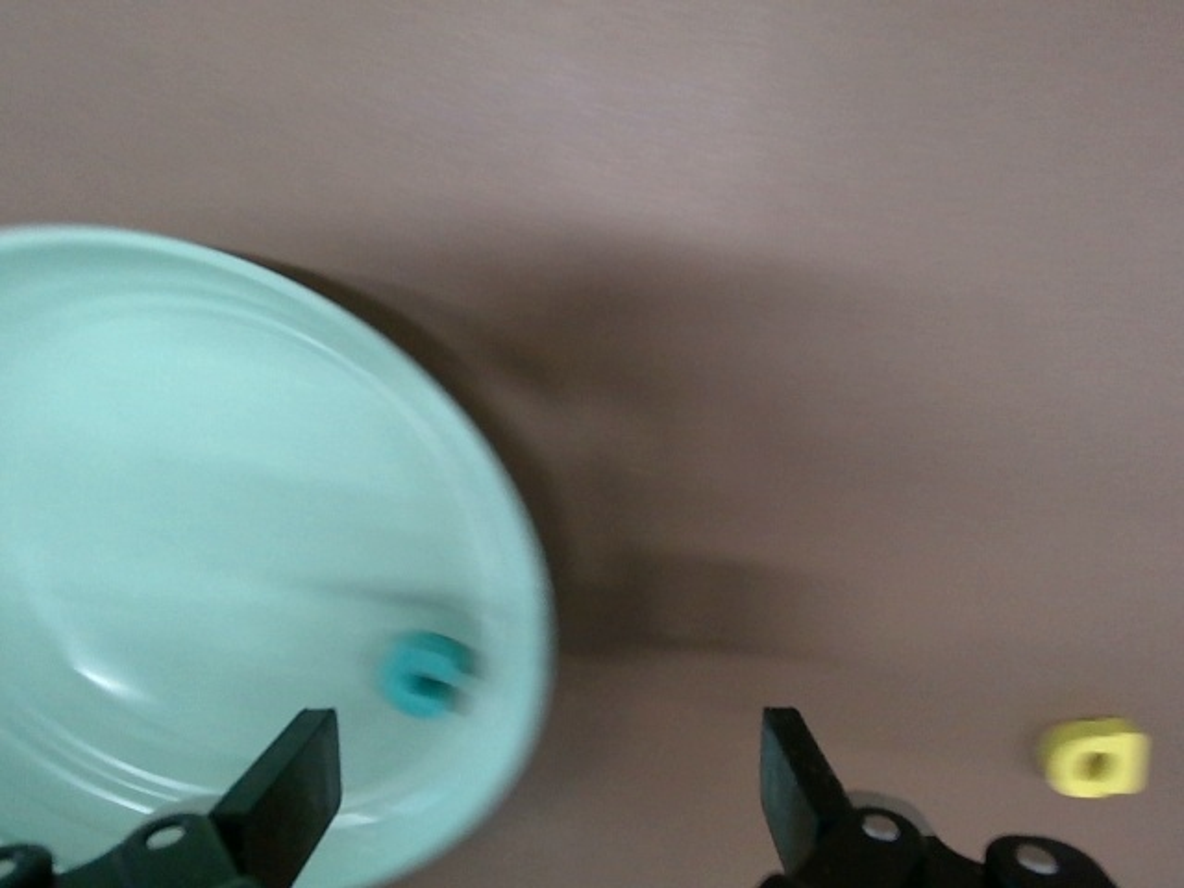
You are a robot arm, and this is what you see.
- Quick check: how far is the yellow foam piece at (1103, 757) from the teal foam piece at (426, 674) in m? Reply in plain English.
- The distance is about 0.212 meters.
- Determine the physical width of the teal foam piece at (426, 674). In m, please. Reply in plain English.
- Roughly 0.023 meters.
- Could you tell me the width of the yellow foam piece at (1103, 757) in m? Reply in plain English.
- Just about 0.034 meters.
